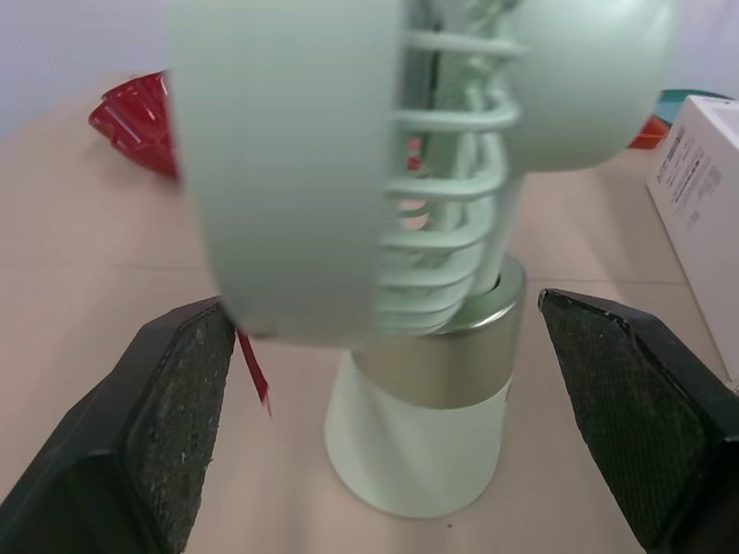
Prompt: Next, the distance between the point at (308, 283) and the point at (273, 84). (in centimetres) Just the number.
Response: 2.7

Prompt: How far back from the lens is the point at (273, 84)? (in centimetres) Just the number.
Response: 5.6

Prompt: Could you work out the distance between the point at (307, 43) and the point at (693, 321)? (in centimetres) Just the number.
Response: 32.6

